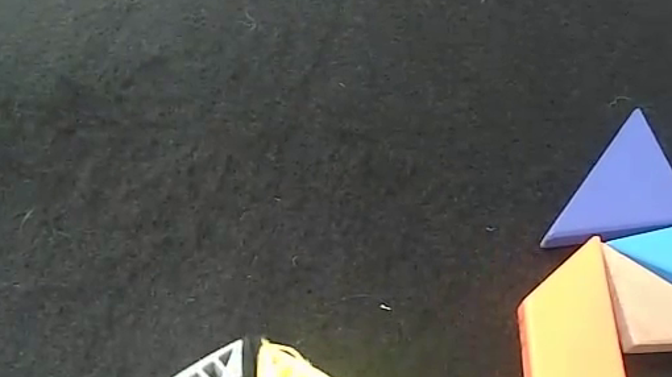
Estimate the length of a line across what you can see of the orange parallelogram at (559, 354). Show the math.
Actual span: about 2.6 cm
Opposite edges: (522, 358), (620, 348)
Span in the image = sqrt((620 - 522)^2 + (358 - 348)^2) = 99 px
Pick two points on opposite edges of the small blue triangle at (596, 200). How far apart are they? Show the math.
Actual span: about 4.4 cm
Opposite edges: (552, 224), (669, 162)
Span in the image = sqrt((669 - 552)^2 + (224 - 162)^2) = 132 px
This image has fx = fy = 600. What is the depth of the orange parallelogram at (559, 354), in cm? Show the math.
Depth = focal length * actual span / span in the image = 600 * 2.6 / 99 = 15.8 cm
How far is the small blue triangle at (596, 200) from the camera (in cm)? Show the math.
Depth = focal length * actual span / span in the image = 600 * 4.4 / 132 = 20.0 cm
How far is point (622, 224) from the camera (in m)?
0.185
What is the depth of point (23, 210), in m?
0.215
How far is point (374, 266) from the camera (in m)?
0.192
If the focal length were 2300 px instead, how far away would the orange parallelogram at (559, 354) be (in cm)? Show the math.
Depth = focal length * actual span / span in the image = 2300 * 2.6 / 99 = 60.4 cm
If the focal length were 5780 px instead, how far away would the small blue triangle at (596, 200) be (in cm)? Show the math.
Depth = focal length * actual span / span in the image = 5780 * 4.4 / 132 = 192.7 cm
